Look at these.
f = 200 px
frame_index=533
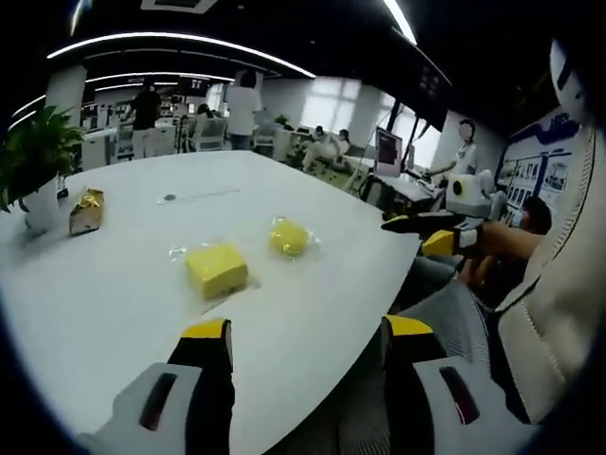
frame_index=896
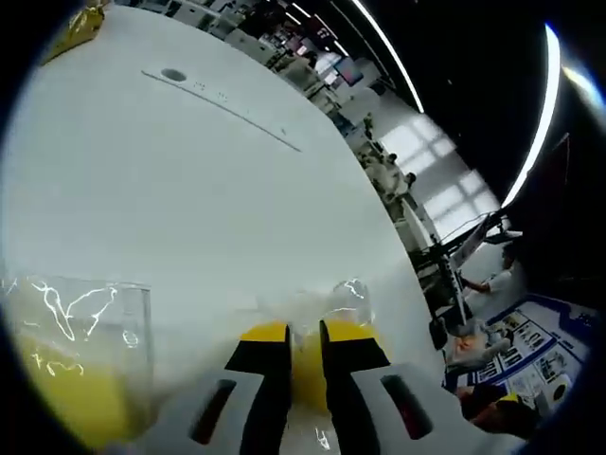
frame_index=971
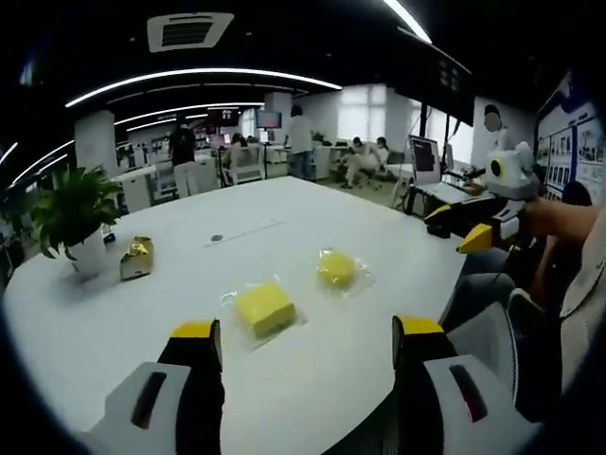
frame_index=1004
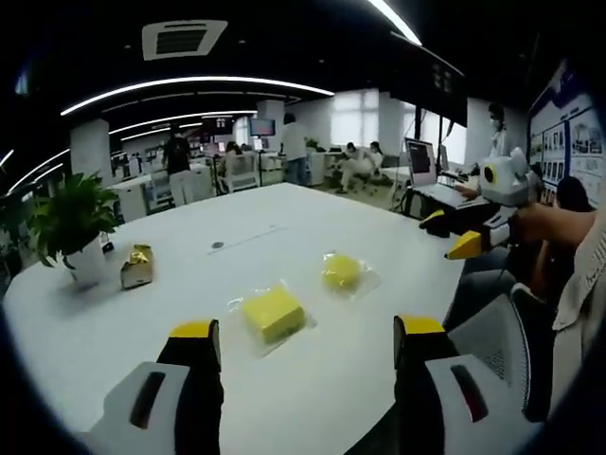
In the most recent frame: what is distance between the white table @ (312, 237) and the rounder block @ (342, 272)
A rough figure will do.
24 cm
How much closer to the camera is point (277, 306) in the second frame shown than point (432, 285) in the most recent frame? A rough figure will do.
26 cm
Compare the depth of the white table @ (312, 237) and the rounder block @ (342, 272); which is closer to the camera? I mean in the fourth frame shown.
the rounder block
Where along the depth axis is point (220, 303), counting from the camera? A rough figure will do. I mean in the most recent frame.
37 cm
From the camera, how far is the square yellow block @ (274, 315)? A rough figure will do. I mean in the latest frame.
30 cm
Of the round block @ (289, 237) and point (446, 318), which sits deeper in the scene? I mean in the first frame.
the round block @ (289, 237)
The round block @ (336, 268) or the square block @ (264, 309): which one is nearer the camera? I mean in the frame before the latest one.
the square block
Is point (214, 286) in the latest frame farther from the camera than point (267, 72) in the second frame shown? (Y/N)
N
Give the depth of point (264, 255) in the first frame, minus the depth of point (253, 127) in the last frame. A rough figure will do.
-304 cm
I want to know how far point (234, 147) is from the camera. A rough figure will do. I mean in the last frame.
283 cm
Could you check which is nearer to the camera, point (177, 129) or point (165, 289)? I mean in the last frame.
point (165, 289)
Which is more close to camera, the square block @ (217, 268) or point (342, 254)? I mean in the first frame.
the square block @ (217, 268)
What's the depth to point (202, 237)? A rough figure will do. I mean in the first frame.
39 cm
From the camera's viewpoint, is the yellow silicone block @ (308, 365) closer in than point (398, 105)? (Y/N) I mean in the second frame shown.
Y
